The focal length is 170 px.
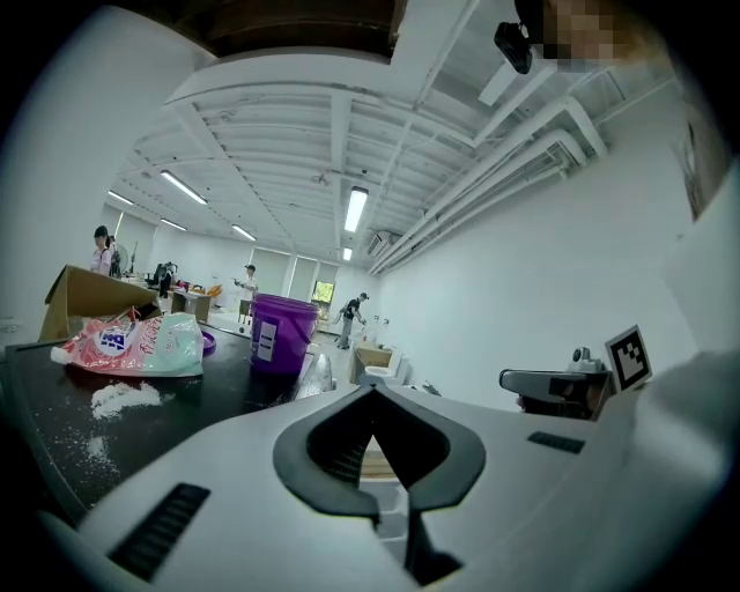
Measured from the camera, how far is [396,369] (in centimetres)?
244.9

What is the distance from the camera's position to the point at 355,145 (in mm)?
1457

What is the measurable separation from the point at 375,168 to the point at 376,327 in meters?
3.485

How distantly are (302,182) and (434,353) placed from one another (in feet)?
9.823

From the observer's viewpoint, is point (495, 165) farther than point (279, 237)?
No

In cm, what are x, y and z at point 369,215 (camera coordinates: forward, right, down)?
(260.6, 0.9, -131.2)

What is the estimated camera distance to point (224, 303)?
143.86 inches

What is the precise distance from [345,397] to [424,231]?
2500mm

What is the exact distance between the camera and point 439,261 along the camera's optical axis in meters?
2.404

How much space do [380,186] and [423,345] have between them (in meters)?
2.092

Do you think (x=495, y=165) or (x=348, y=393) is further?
(x=495, y=165)

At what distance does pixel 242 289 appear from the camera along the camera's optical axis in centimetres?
361.1

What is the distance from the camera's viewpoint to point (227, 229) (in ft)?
11.904

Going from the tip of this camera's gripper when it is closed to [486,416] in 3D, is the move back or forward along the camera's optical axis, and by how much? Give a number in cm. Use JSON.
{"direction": "back", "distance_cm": 5.0}

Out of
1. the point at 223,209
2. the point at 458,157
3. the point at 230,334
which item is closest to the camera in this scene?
the point at 230,334

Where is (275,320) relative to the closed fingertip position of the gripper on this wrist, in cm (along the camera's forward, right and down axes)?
(22.6, -20.0, -0.7)

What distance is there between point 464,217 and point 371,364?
7.786ft

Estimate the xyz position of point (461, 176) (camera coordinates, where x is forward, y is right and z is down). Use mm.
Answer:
(1507, 986, -1300)

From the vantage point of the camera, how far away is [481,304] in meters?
1.517

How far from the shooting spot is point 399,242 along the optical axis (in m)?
2.836

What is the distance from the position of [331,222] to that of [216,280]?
10.677 ft

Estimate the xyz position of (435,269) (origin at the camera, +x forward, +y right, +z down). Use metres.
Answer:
(2.481, 0.983, -0.425)

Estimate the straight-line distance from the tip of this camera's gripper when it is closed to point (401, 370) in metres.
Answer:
2.563

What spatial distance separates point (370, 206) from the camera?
235.6 cm

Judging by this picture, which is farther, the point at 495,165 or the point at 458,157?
the point at 458,157

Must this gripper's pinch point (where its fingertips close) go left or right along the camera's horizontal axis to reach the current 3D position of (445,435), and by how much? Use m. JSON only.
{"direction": "right", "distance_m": 0.022}

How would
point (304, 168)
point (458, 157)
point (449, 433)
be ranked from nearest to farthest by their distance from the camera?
point (449, 433) → point (458, 157) → point (304, 168)
